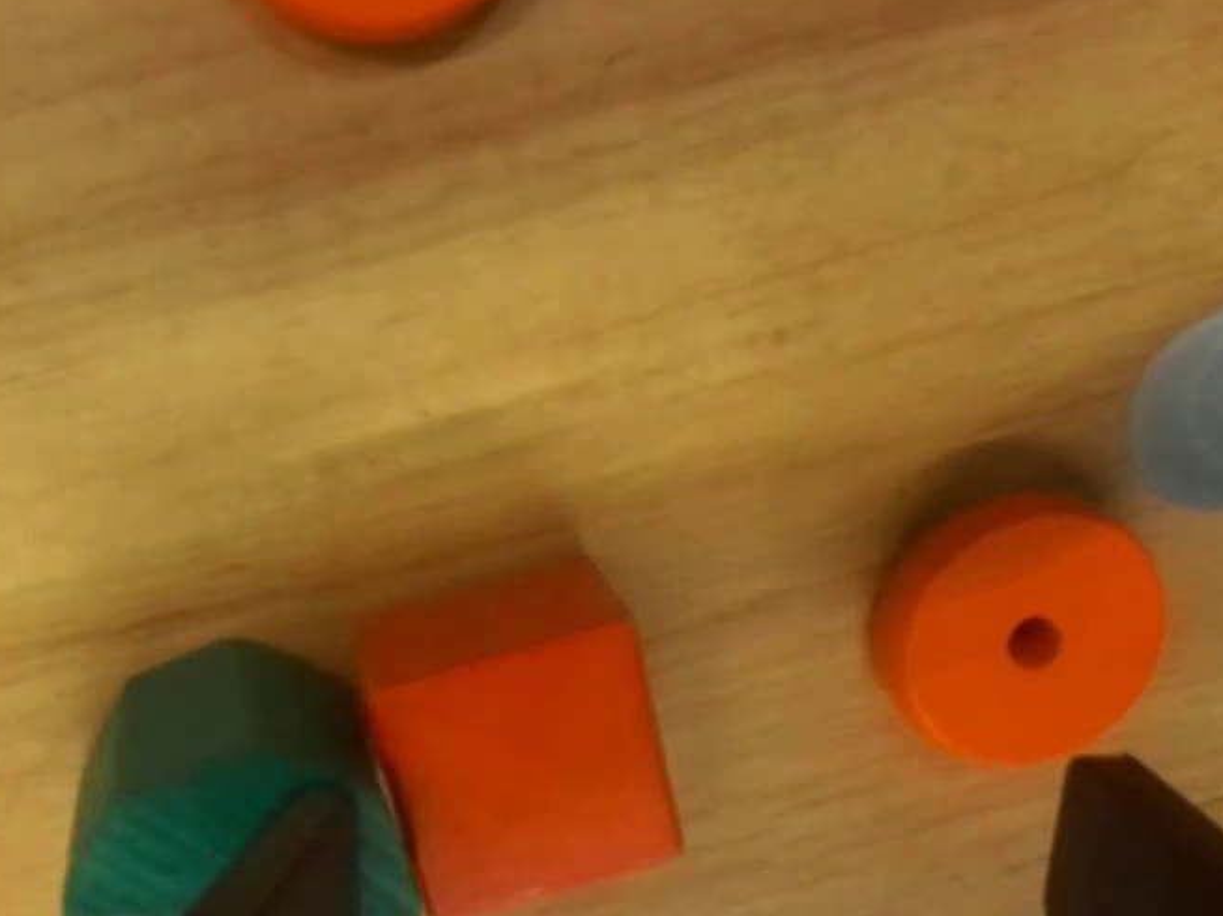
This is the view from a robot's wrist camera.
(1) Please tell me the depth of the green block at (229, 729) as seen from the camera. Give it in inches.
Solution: Its depth is about 6.1 in.
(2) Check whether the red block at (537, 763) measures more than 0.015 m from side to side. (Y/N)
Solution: Y
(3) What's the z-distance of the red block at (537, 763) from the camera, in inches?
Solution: 6.2 in from the camera.
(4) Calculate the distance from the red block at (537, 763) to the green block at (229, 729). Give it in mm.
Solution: Close to 35 mm.
